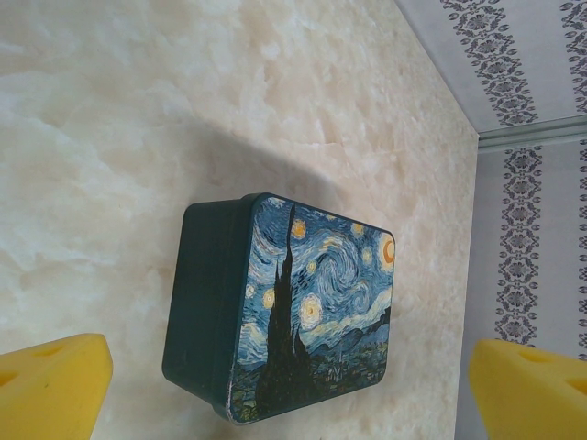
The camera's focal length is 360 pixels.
Would a 3 inches slot accommodate the painted tin box located at 278,329 widthwise? Answer: No
Checking: how far is the painted tin box located at 278,329 from my camera right now? Answer in a sentence. Answer: It's roughly 8.4 inches from the lens.
Find the depth of the Starry Night lid located at 316,302. Tell me briefly. Answer: Roughly 9.5 inches.
